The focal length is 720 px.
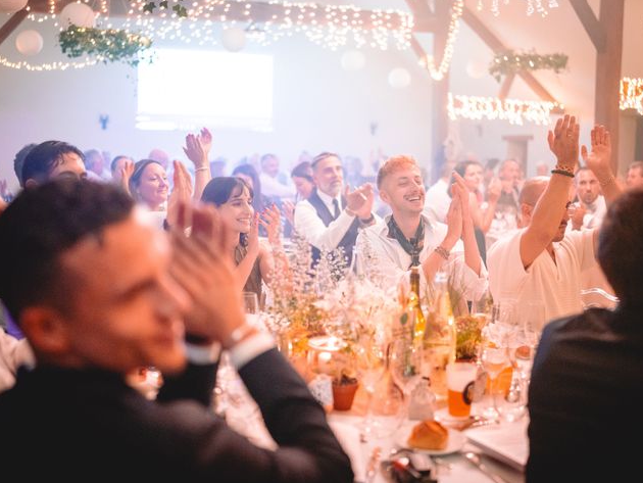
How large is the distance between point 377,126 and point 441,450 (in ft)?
41.0

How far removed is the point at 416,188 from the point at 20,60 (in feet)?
33.6

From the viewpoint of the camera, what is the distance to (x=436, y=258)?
3117 millimetres

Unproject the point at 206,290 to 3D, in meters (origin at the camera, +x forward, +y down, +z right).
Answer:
(0.96, 0.07, -0.15)

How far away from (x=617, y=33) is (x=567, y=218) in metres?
5.68

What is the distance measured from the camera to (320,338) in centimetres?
241

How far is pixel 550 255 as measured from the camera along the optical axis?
113 inches

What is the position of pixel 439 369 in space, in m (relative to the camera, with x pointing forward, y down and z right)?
(2.07, 0.37, 0.34)

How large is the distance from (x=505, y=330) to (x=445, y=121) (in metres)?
7.97

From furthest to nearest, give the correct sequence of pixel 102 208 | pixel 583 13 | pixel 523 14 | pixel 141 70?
pixel 141 70 → pixel 523 14 → pixel 583 13 → pixel 102 208

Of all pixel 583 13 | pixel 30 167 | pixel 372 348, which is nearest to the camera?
pixel 372 348

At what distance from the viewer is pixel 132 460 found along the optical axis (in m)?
0.83

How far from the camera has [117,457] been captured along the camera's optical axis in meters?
0.83

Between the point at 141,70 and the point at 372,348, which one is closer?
the point at 372,348

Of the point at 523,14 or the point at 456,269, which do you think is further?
the point at 523,14

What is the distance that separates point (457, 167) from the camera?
21.6 ft

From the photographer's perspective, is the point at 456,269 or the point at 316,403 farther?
the point at 456,269

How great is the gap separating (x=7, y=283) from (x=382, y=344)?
4.42 ft

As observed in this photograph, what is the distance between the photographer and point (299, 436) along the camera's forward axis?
1019mm

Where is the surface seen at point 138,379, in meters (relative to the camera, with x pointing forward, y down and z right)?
(2.06, 0.39, -0.52)

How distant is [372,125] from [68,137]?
5.47 metres

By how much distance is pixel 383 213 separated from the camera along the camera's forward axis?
9.41 metres

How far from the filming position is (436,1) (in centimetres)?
950
